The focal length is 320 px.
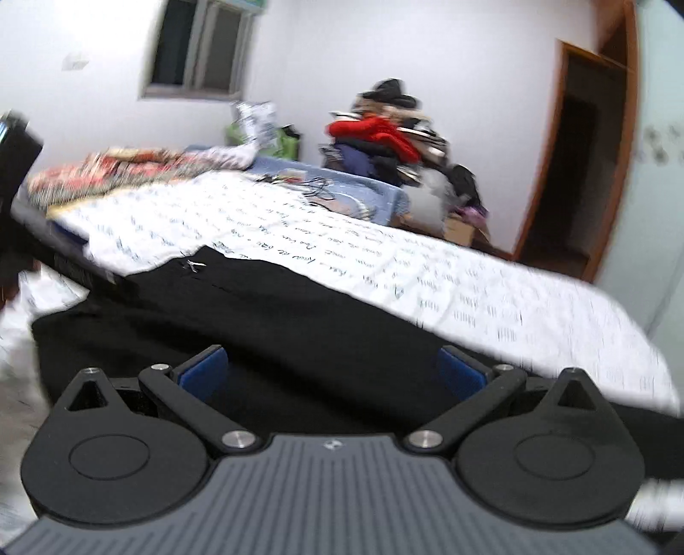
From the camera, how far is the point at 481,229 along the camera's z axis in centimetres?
233.6

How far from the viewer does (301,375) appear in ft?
0.941

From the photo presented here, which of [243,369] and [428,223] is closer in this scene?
[243,369]

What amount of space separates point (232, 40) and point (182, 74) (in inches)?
24.30

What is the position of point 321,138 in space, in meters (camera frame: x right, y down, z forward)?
(-0.143, -1.301, 2.899)

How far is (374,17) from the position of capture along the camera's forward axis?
2232 millimetres

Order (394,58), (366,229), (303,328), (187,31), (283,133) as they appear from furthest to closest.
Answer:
(283,133) > (394,58) > (187,31) > (366,229) > (303,328)

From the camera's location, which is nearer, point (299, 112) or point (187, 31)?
point (187, 31)

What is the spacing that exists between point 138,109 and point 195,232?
6.793 feet

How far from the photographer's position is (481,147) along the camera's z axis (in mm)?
2299

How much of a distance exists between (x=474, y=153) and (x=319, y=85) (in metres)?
1.596

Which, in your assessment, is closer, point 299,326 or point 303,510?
point 303,510

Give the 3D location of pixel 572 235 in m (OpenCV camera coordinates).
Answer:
(2.972, -0.458, 3.169)

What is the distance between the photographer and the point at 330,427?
247 millimetres

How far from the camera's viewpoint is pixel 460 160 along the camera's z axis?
241.9 centimetres

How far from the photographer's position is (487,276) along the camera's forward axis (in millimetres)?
610

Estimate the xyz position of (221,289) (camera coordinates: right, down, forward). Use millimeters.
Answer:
(-152, 22, 404)

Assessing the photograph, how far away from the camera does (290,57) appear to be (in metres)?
2.707

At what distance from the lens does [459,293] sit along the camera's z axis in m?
0.523

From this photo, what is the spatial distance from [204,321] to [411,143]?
219.0cm

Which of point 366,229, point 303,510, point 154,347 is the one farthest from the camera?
point 366,229

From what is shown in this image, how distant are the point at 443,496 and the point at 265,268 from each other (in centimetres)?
45.4

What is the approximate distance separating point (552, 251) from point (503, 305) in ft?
11.115
